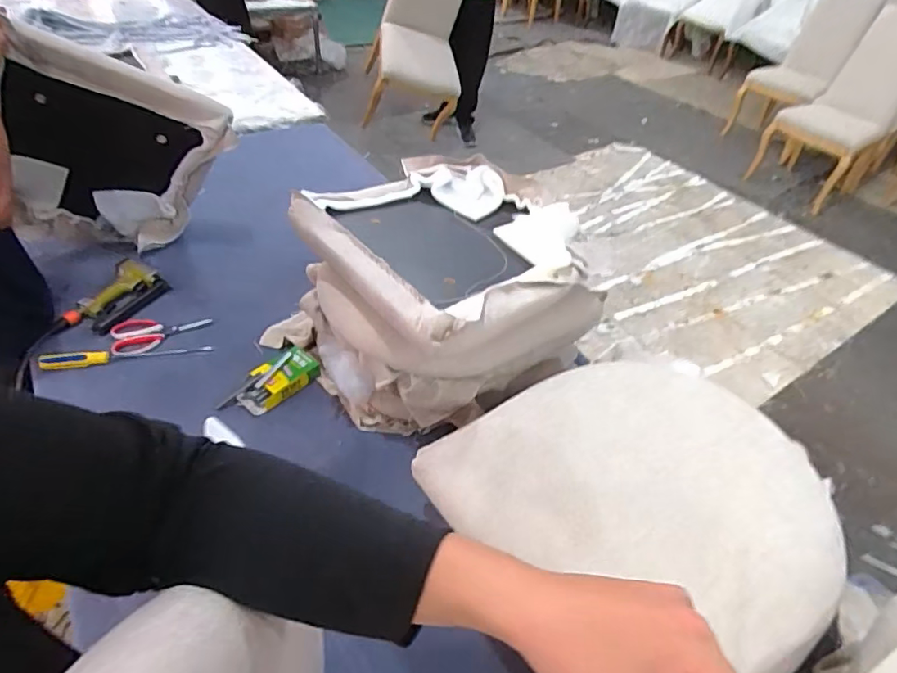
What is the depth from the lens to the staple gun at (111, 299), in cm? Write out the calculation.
Opposite edges: (67, 327), (150, 267)
Actual span across the line of sight ≈ 22.3 cm
Span in pixels = √((150 - 67)² + (327 - 267)²) = 102 px
Focal length ≈ 540 px
Distance from the camera = focal length · actual span / span in pixels = 540 · 22.3 / 102 = 118.1 cm
